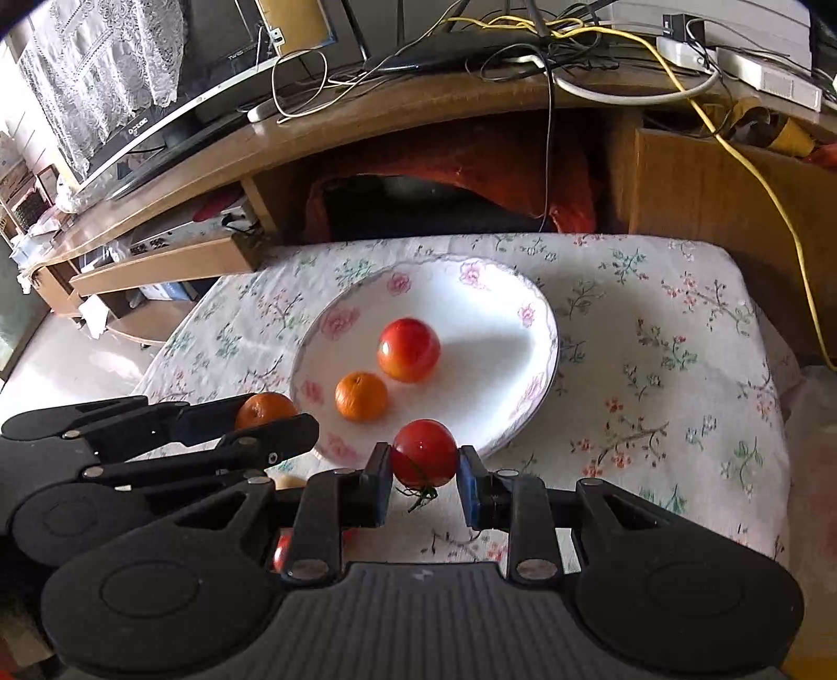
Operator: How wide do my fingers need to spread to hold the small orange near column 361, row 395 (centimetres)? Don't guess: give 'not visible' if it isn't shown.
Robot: 3.6 centimeters.
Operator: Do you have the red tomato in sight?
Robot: Yes.
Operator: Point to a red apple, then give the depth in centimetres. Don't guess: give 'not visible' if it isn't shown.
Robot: column 408, row 350, 24.3 centimeters
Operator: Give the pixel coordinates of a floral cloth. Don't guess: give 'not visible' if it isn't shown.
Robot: column 654, row 366
